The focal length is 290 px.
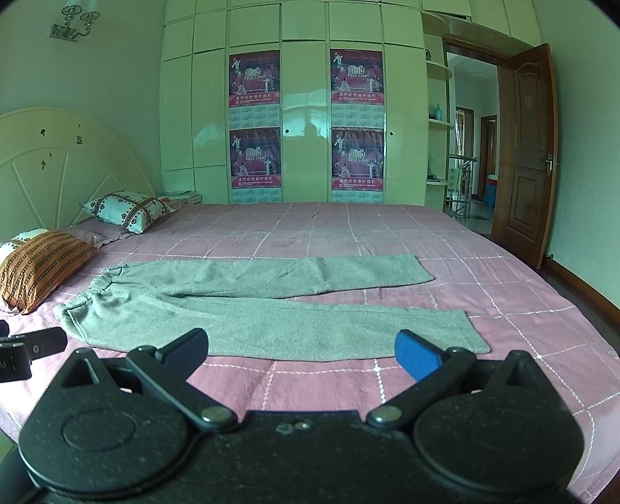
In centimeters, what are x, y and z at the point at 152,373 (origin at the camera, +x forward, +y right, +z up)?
(7.1, -4.4, -3.2)

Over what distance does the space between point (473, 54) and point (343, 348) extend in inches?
126.94

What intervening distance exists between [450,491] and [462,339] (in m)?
0.473

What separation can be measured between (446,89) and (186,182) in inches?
96.01

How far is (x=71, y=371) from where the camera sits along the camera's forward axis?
65 mm

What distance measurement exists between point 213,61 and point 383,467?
2391mm

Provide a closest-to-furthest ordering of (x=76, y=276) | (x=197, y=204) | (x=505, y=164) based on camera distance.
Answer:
1. (x=76, y=276)
2. (x=197, y=204)
3. (x=505, y=164)

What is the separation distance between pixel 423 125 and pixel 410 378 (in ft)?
6.767

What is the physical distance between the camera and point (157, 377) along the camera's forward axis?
0.070 m

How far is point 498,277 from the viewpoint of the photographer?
0.643m

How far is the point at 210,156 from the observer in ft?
6.640

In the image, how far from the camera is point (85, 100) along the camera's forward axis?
1056 mm

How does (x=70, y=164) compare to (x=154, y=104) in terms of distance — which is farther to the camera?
(x=154, y=104)

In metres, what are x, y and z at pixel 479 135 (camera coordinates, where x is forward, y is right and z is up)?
(5.058, 3.827, 2.779)

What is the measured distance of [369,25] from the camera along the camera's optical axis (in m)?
1.560

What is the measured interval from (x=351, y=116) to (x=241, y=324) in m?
1.857

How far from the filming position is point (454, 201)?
396.0 cm

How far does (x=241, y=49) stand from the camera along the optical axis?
168.2 cm

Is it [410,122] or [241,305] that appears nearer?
[241,305]

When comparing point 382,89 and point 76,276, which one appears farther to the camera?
point 382,89

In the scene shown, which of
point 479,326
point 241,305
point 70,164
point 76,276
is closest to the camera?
point 479,326

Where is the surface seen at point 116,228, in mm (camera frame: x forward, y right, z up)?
(1059, -816, 145)

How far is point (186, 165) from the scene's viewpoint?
2.055 meters
